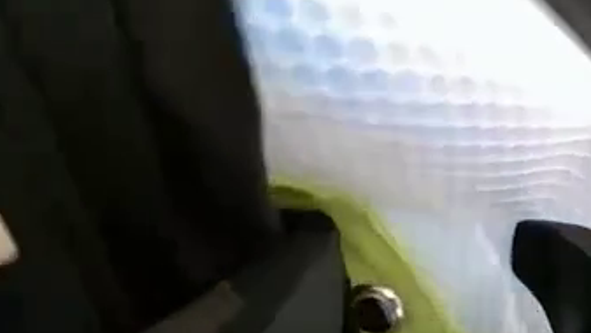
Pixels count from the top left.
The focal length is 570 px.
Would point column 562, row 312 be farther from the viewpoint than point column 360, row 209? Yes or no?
No.
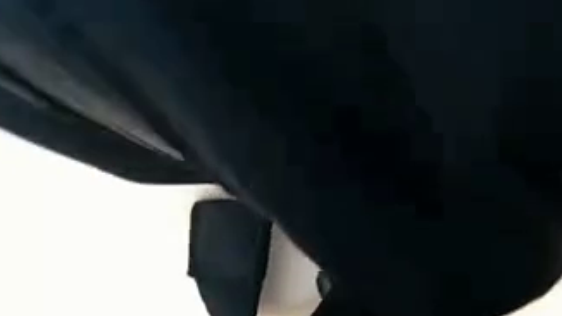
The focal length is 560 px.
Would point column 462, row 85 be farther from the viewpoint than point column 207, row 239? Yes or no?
No.
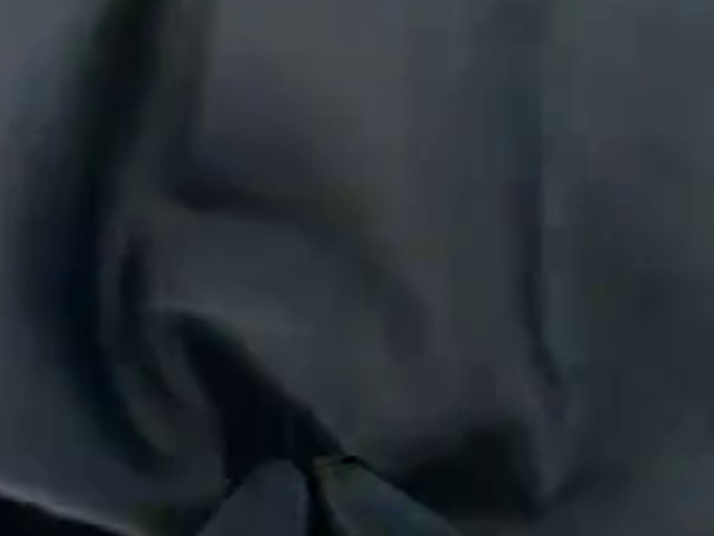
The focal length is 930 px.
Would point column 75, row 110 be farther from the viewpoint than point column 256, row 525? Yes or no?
Yes.
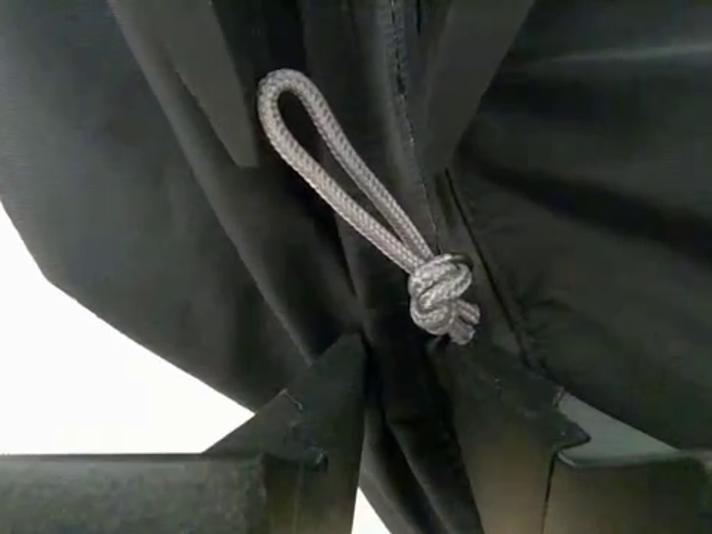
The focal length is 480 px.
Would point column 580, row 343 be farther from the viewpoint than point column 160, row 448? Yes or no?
No.
